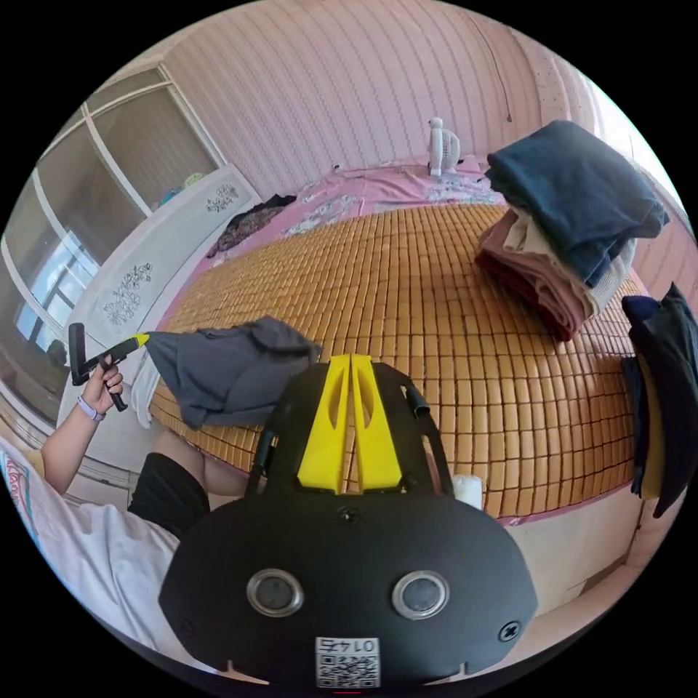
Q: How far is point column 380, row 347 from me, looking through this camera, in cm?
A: Estimated at 30.7 centimetres.
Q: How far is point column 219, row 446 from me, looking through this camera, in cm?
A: Estimated at 31.5 centimetres.
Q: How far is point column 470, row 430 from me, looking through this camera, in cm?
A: Estimated at 21.2 centimetres.
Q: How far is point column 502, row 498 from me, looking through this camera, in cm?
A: Estimated at 15.9 centimetres.
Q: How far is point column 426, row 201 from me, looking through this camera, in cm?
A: Estimated at 51.5 centimetres.
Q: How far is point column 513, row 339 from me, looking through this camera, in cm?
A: Estimated at 23.9 centimetres.
